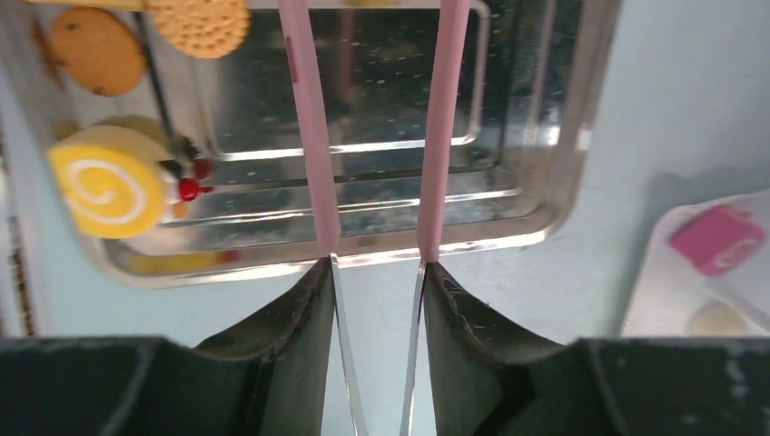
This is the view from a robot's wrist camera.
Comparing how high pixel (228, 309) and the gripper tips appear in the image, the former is lower.
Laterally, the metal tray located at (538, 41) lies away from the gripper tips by 10.3 cm right.
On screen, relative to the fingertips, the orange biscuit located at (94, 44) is higher.
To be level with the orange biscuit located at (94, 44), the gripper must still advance 11.8 cm.
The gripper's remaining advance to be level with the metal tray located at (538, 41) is 17.1 cm.
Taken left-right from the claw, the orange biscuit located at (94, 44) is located 15.0 cm left.
